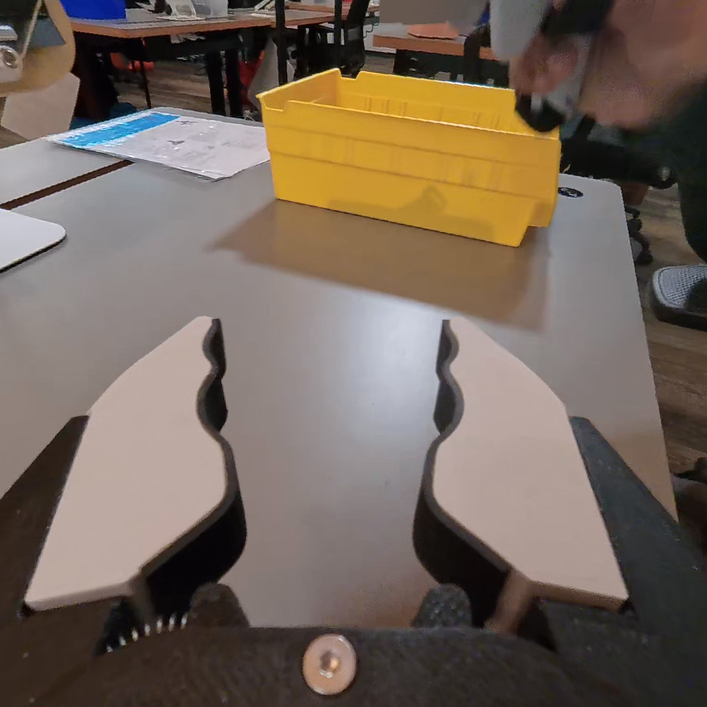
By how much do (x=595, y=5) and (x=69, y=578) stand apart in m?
0.285

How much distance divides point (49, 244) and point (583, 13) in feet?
1.353

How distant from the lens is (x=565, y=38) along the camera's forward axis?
227mm

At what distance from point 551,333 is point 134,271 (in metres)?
0.331

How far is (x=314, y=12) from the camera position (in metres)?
3.366

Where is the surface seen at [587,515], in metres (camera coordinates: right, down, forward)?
(0.036, 0.026, 0.072)

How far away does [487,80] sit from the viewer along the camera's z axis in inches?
62.41

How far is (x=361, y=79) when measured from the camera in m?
0.579

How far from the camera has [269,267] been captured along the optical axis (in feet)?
1.260

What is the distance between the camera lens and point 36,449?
225 millimetres

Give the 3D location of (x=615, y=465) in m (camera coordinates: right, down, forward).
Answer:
(0.046, 0.020, 0.081)

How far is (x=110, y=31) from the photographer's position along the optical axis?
183.0cm

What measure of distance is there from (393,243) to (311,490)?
0.284 m

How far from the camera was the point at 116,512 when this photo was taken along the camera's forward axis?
70 millimetres

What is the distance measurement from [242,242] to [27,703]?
1.311 feet

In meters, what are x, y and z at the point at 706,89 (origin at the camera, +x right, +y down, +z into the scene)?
(0.186, -0.140, 0.248)

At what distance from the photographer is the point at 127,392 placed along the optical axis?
0.095m
